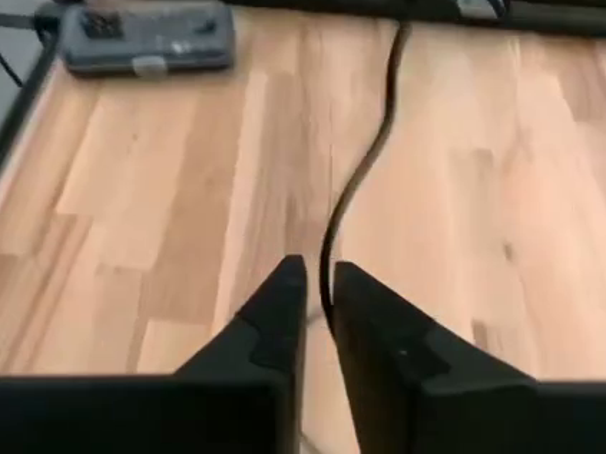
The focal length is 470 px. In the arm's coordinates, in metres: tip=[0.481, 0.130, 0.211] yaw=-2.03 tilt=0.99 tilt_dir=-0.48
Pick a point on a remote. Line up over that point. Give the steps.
Remote: at (152, 40)
Spot straight below the gripper: (286, 435)
Error right in the image ≈ -0.120 m
Error up in the image ≈ 0.310 m
Image right, in the arm's axes = (cos(yaw), sin(yaw)) = (cos(-2.03), sin(-2.03)) = (-0.443, -0.896)
Image up, in the arm's axes = (-sin(yaw), cos(yaw)) = (0.896, -0.443)
Move = error right × image right + error up × image up = -0.120 × (-0.443, -0.896) + 0.310 × (0.896, -0.443) = (0.331, -0.030) m
New position = tip + move = (0.481, 0.130) + (0.331, -0.030) = (0.812, 0.100) m
Length of the move = √(0.331² + (-0.030)²) = 0.332 m
Lined up already (within 0.02 m)? 0.332 ≥ 0.02, so no
